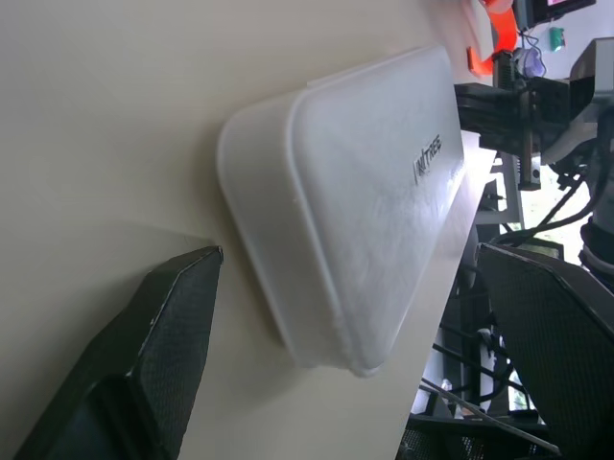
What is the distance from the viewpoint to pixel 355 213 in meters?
0.10

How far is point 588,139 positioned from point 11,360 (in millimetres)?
307

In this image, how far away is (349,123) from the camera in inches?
3.98

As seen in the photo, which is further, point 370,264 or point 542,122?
point 542,122

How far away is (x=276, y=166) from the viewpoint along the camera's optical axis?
0.09 m

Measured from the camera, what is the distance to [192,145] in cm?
9.6

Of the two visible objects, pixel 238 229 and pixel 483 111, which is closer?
pixel 238 229

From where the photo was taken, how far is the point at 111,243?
0.08 m

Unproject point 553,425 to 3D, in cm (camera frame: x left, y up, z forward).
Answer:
(-4.6, -3.7, 7.0)

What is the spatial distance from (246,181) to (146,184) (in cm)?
2.3

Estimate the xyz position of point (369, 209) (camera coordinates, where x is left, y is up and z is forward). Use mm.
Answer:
(-18, 6, 108)

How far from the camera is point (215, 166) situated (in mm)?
102

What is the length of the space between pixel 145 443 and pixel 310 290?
0.05 meters

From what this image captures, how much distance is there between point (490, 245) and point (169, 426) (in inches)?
3.35

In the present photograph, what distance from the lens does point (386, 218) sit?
119 millimetres

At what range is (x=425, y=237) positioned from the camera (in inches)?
6.31

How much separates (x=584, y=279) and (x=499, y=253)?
23 mm

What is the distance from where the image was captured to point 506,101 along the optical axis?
27.8 cm

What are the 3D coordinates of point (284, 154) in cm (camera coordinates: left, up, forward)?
(0.5, 1.7, 8.4)

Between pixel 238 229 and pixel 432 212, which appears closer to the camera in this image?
pixel 238 229

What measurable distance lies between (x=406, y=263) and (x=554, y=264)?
6.3cm

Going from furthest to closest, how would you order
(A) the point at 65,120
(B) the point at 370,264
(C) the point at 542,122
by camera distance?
(C) the point at 542,122, (B) the point at 370,264, (A) the point at 65,120

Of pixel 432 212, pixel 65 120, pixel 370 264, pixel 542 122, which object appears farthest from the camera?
pixel 542 122
